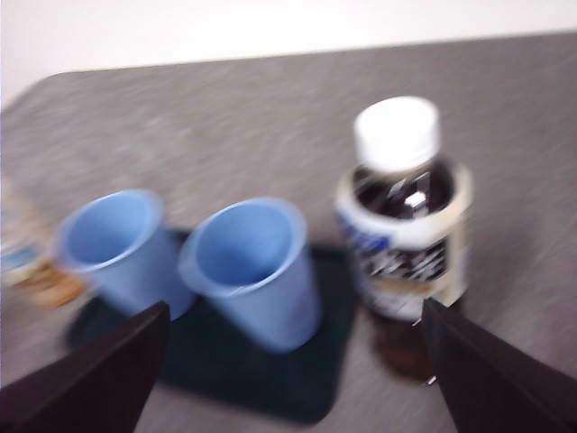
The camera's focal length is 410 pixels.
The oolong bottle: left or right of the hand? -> right
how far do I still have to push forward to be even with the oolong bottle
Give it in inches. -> 2.3
